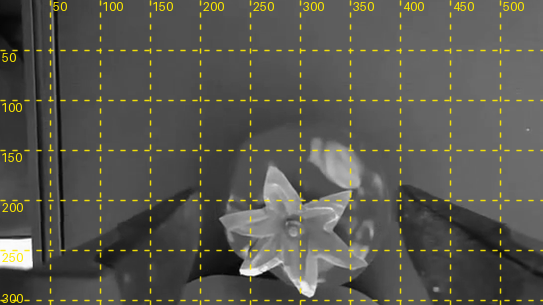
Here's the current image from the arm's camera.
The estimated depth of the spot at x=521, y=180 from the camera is 15.7cm.
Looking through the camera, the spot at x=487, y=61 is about 15.3cm away.
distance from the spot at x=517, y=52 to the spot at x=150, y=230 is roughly 17.7cm
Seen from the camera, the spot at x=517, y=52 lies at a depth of 15.1cm.
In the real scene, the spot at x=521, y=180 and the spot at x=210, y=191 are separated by 15.9cm, point to point.
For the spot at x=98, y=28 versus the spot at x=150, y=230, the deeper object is the spot at x=98, y=28.
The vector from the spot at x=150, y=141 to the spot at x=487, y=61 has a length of 17.9cm.
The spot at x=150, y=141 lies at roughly 18.2cm from the camera.
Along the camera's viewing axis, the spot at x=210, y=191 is 17.9cm out.
